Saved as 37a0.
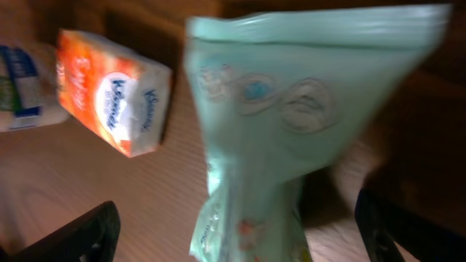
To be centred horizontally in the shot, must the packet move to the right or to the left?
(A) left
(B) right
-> (B)
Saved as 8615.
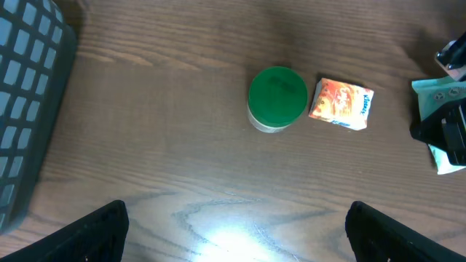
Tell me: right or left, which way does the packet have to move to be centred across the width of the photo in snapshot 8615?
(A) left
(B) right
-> (A)
